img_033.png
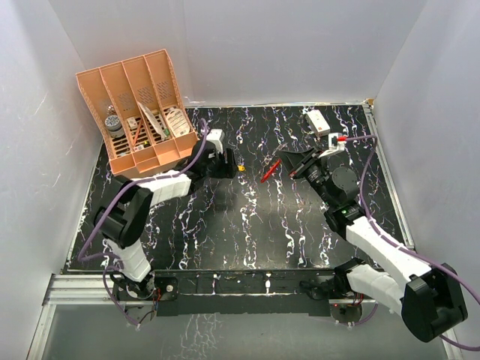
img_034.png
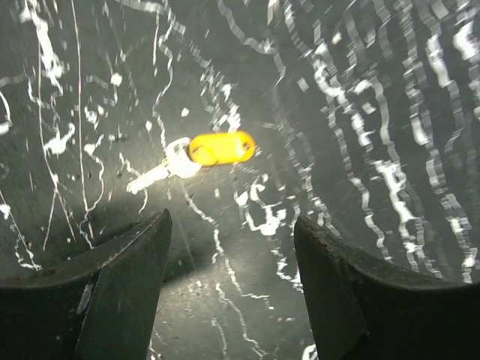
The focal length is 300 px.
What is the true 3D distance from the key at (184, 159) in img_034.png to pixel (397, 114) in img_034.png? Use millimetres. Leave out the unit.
206

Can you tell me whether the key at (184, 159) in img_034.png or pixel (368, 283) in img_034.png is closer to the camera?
pixel (368, 283) in img_034.png

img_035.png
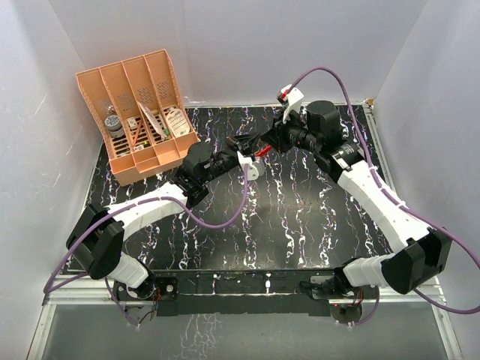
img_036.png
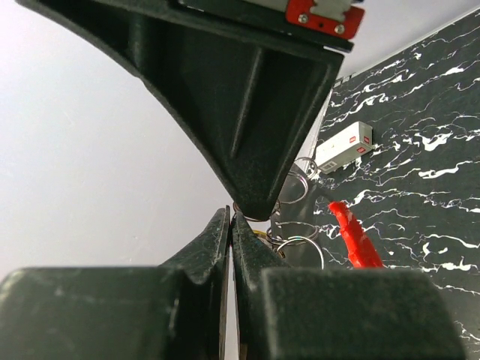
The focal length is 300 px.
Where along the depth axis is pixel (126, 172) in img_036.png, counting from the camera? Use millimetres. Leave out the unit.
558

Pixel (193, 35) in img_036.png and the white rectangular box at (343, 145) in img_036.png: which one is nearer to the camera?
pixel (193, 35) in img_036.png

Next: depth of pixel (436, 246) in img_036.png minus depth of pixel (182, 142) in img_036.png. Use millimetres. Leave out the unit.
-252

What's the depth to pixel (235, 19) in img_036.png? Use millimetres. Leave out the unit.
80

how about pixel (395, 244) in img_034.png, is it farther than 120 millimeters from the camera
Yep

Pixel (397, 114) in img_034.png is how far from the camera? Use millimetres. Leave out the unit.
273

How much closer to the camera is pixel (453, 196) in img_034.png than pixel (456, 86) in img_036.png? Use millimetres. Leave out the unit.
140

